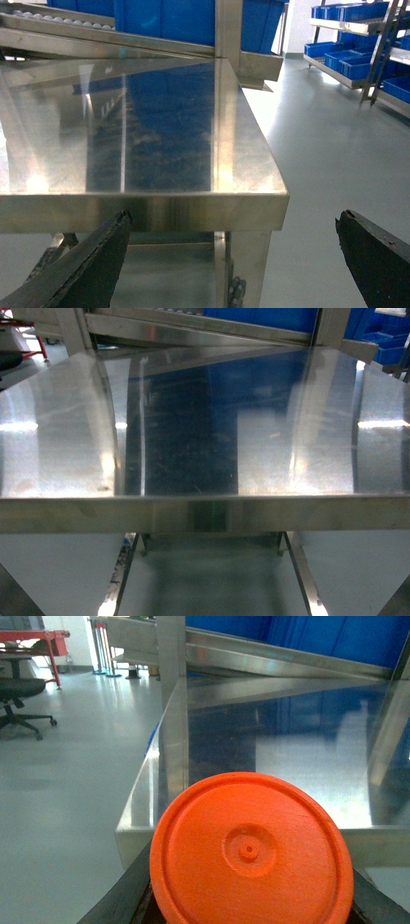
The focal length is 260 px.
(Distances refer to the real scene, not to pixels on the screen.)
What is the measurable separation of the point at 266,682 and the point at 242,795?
2.050 feet

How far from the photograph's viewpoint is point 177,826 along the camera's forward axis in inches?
2.62

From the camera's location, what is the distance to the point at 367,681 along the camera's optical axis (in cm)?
68.0

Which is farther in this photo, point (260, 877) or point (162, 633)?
point (162, 633)

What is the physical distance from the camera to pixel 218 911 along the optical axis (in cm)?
5.9

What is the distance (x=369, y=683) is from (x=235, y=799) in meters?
0.765

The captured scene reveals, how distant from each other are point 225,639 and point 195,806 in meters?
0.698

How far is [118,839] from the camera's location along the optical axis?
18.8cm

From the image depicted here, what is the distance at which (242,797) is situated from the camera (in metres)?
0.068

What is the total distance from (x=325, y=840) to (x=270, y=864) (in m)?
0.015

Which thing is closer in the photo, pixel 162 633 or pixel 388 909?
pixel 388 909

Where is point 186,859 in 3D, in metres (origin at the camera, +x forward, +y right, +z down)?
(0.064, -0.006, 0.021)

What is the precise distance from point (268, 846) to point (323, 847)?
14mm

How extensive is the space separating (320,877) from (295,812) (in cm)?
1.6

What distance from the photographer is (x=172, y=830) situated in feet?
0.217

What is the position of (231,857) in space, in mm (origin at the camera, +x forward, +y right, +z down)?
(64, 5, 20)

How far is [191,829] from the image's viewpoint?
0.216ft

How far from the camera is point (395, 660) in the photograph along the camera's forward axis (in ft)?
2.415

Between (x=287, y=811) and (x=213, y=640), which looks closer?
(x=287, y=811)

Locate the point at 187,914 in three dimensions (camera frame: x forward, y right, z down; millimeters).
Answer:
(59, -5, 32)

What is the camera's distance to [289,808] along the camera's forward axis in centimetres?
6.7
